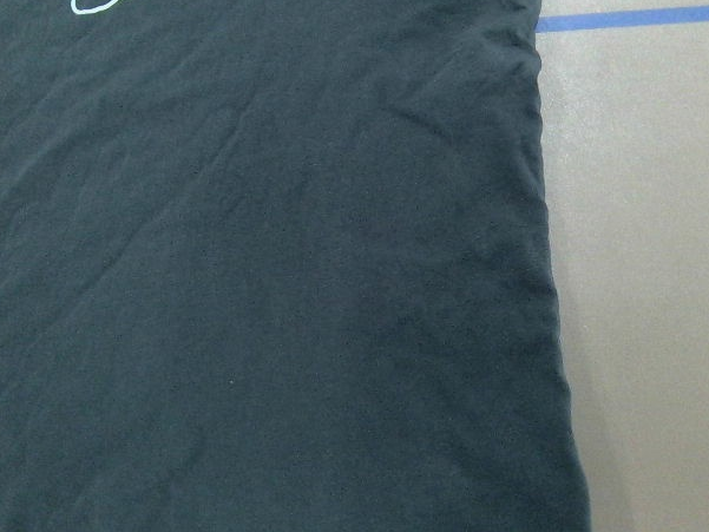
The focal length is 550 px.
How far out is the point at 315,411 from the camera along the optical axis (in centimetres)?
27.7

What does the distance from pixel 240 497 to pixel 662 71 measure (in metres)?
0.318

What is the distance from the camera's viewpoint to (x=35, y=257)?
0.323 meters

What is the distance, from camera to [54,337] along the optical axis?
0.307 metres

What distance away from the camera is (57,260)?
1.046ft

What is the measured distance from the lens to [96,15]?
14.53 inches

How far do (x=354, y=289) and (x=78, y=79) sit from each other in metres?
0.230

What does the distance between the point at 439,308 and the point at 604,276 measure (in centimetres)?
8.5

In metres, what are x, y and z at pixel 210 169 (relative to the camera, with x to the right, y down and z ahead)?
(-0.085, -0.057, 0.323)

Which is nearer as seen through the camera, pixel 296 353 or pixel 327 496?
pixel 327 496

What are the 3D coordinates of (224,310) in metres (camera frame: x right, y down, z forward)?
(-0.071, 0.024, 0.299)

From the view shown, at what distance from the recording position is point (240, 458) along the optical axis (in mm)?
276

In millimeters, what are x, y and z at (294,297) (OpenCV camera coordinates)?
(-32, 17, 295)

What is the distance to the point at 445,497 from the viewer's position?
25.6 centimetres

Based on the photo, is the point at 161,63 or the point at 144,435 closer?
the point at 144,435

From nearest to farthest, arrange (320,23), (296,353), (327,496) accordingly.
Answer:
(327,496)
(296,353)
(320,23)

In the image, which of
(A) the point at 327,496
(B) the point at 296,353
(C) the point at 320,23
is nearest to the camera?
(A) the point at 327,496

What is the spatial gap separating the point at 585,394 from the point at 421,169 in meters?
0.143

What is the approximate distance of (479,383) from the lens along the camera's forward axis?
266mm

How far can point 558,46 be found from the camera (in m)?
0.313

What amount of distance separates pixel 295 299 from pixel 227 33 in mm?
181

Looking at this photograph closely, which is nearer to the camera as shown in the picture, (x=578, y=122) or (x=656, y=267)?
(x=656, y=267)

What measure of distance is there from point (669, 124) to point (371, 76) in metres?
0.166
